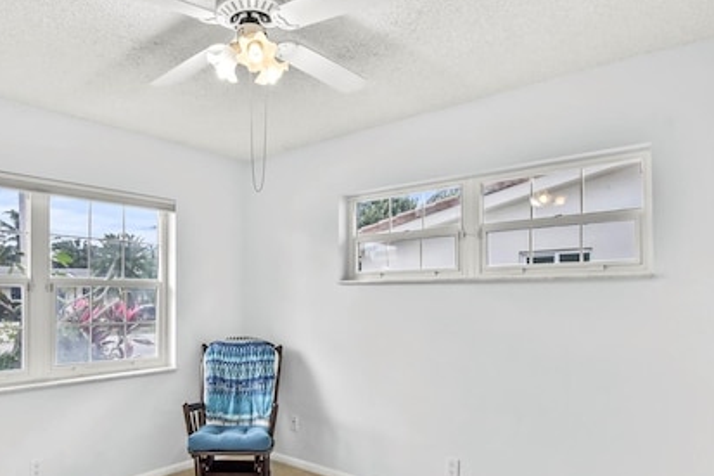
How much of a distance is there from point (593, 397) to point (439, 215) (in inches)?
54.1

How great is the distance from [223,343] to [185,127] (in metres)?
1.55

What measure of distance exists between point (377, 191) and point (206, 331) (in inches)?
68.4

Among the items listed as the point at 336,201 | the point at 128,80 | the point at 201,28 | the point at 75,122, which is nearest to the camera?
the point at 201,28

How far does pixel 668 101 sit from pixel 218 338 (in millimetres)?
3265

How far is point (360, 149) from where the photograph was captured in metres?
3.81

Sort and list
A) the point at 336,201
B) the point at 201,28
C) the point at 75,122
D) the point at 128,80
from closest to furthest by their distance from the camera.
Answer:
the point at 201,28 → the point at 128,80 → the point at 75,122 → the point at 336,201

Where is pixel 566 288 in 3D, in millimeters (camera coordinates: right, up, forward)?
(1090, -278, 2921)

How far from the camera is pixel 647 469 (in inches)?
103

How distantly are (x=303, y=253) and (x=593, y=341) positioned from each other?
6.80 ft

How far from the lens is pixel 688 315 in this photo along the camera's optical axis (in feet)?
8.52

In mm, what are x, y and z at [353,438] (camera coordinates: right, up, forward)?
(-30, -1422, 3615)

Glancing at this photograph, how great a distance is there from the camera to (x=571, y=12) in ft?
7.76

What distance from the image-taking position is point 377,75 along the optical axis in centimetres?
288

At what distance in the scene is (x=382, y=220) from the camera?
377 centimetres

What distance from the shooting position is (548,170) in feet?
10.1

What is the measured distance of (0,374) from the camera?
2.85 m

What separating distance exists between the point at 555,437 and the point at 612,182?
1.37 meters

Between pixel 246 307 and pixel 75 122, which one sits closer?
pixel 75 122

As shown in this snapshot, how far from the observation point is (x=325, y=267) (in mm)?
3903

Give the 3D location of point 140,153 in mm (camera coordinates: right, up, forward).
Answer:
(-1558, 606, 3669)

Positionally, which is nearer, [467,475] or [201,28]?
[201,28]
